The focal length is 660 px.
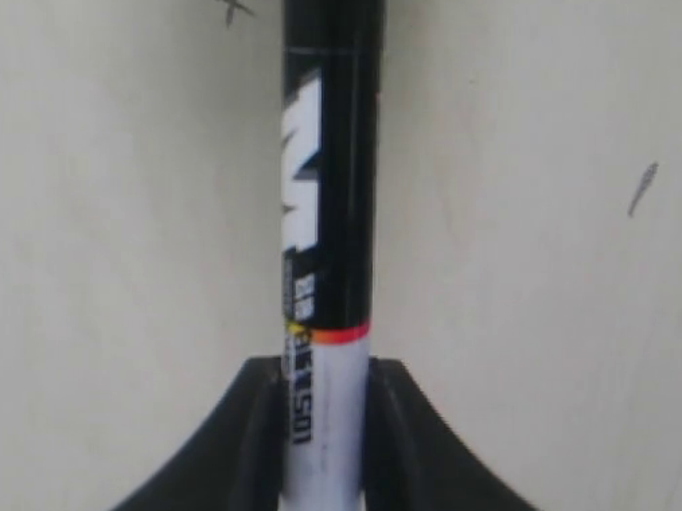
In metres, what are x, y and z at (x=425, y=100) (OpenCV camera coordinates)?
(0.019, -0.036, 0.152)

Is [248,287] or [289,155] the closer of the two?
[289,155]

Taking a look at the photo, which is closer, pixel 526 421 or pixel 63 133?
pixel 63 133

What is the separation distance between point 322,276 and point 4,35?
102 mm

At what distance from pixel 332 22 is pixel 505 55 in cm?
7.7

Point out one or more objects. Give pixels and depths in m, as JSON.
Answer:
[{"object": "cross", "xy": [233, 0], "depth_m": 0.143}, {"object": "marker", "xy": [328, 237], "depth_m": 0.093}]

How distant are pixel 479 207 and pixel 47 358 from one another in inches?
4.60

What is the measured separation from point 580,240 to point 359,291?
0.087m

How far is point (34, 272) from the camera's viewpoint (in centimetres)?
16.4

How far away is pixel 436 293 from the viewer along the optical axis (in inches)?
6.63

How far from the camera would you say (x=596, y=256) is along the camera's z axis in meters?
0.166

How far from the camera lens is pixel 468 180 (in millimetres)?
159

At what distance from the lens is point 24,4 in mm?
143

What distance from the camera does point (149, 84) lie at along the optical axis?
149mm

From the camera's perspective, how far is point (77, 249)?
16.2 centimetres

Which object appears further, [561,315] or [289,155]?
[561,315]

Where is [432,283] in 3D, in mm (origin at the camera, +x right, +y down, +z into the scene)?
(23, 7, 167)

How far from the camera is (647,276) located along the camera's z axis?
168mm
